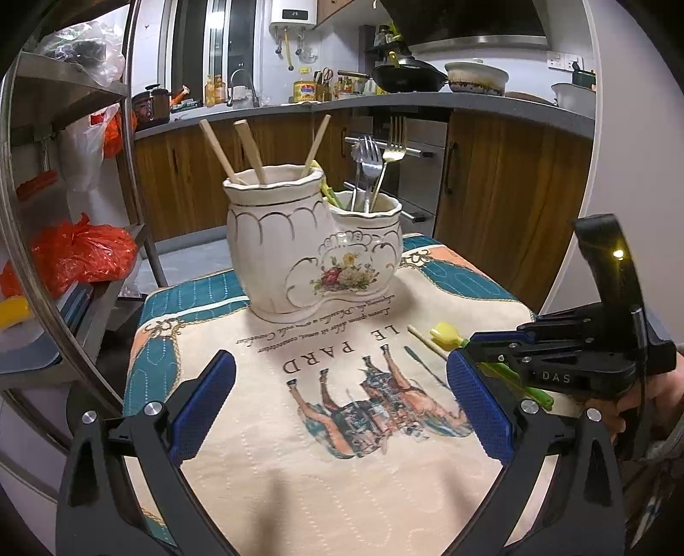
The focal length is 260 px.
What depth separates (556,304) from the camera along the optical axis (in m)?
0.34

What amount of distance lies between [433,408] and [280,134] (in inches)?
60.95

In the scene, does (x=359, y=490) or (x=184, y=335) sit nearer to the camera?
(x=359, y=490)

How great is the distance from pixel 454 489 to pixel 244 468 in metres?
0.13

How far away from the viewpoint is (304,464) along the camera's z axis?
135 mm

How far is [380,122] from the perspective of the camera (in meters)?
0.83

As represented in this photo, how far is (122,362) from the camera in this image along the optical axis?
18.95 inches

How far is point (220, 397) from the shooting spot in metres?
0.09

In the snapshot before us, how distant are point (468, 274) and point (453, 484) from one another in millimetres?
265

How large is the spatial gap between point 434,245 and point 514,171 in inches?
12.30

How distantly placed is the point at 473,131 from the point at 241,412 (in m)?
0.70

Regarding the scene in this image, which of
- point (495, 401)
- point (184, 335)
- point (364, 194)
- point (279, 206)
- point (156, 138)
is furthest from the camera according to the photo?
point (156, 138)

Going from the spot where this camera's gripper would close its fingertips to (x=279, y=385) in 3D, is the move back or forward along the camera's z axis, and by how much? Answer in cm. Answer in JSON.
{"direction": "forward", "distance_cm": 5.7}

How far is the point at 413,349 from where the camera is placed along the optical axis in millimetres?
221

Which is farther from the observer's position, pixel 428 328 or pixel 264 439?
pixel 428 328

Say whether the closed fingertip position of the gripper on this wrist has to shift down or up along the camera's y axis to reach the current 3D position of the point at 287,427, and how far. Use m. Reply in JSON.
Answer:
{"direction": "down", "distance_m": 0.065}

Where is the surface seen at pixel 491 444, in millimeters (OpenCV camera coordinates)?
(50, 53, 62)

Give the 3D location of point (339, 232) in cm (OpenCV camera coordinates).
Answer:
(0.1, -4.3, 22.9)

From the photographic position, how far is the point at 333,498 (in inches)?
4.55

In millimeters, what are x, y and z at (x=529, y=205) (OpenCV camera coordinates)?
(408, -162, 437)

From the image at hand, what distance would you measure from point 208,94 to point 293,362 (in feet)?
6.83

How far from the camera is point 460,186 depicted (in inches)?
23.95

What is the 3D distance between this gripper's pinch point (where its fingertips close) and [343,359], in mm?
86

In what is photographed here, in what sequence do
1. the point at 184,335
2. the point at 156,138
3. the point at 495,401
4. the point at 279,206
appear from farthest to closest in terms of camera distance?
the point at 156,138 > the point at 184,335 > the point at 279,206 > the point at 495,401

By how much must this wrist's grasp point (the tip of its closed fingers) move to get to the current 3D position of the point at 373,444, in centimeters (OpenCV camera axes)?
(2.4, 7.2, 1.7)

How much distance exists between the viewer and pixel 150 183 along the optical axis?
112.8 cm

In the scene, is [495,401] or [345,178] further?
[345,178]
